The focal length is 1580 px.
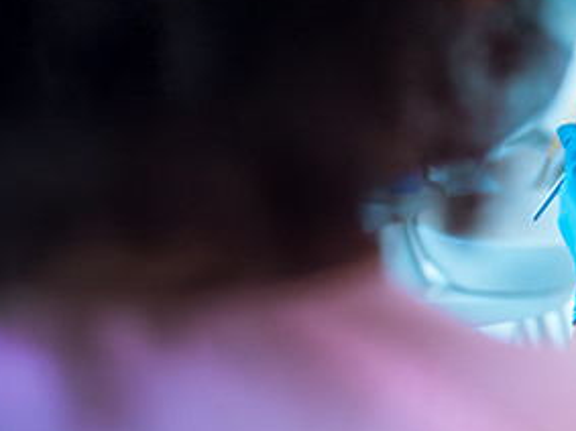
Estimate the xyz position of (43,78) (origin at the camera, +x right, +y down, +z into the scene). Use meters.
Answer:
(-0.05, -0.03, 0.40)

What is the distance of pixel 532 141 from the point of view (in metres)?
1.73

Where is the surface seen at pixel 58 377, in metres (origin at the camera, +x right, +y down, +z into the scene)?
(-0.05, 0.04, 0.43)

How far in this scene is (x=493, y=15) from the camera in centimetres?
42

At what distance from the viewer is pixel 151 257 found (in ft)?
1.37

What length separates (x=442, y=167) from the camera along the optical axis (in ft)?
1.44

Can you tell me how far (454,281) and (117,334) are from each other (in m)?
1.86

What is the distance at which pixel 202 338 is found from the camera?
430mm

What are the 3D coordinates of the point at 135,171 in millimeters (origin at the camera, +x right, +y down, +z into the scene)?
(-31, -10, 400)

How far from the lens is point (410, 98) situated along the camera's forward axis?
16.1 inches

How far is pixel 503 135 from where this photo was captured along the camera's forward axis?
0.44 meters

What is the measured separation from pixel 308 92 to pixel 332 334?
0.23 feet

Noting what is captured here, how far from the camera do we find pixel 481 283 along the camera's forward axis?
2258mm

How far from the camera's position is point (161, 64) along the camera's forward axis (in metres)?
0.39

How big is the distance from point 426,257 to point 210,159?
196 cm

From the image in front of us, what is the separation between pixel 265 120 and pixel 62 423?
9cm

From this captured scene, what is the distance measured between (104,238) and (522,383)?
0.10 m
